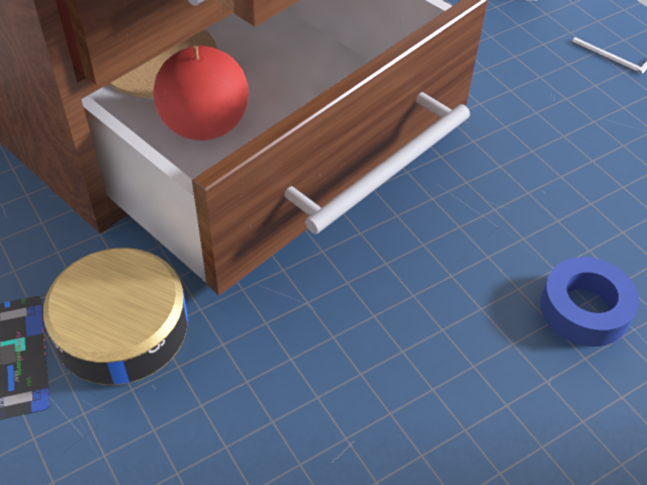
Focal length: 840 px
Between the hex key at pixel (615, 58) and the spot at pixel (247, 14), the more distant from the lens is the hex key at pixel (615, 58).
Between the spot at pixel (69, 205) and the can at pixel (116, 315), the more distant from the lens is the spot at pixel (69, 205).
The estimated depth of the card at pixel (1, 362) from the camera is 51.7 centimetres.
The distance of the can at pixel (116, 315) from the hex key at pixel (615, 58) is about 46.6 centimetres.
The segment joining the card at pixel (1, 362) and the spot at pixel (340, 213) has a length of 23.0 centimetres.
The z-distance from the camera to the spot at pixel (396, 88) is 55.4 centimetres.
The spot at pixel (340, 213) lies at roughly 51.6 centimetres from the camera.
